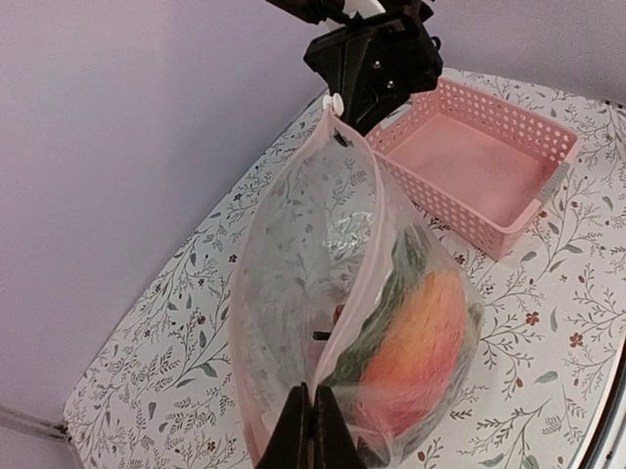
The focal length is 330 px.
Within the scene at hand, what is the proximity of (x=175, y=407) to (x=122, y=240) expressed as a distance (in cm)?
30.9

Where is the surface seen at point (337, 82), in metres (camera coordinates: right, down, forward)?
(0.020, -0.105, 0.220)

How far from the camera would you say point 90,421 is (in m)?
0.463

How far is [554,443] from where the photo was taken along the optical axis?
23.4cm

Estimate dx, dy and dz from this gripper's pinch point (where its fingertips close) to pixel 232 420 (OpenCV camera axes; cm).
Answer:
(-10.4, 20.3, 29.6)

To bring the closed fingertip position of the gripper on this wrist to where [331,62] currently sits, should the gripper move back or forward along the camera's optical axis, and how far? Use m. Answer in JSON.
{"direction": "forward", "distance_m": 0.133}

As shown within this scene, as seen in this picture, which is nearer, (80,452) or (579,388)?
(579,388)

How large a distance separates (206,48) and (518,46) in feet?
2.077

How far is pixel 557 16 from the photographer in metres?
0.425

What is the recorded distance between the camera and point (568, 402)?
0.251 metres

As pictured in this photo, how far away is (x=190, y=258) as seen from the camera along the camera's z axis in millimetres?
600

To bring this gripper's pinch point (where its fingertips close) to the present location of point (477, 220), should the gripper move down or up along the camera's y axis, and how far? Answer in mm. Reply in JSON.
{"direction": "up", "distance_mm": 63}

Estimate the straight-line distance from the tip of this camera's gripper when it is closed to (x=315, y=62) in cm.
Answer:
24.5

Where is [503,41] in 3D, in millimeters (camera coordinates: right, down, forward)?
(410, -402, 549)

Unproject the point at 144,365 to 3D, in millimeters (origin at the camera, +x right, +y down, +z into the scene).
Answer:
(-285, 234, 495)

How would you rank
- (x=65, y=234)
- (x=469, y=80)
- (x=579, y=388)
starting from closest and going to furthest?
(x=579, y=388)
(x=65, y=234)
(x=469, y=80)

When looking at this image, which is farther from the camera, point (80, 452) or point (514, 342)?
point (80, 452)

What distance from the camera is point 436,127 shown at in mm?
550

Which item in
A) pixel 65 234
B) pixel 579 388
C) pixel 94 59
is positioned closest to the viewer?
pixel 579 388

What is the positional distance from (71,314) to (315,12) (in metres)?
0.616

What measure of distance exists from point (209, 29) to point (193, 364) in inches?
23.10

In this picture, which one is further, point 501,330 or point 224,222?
point 224,222

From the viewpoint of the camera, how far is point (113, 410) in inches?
18.13

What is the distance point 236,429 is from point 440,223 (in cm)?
39.7

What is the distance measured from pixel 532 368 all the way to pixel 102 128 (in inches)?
27.08

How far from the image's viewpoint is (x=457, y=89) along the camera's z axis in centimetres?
48.9

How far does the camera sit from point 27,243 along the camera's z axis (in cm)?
40.8
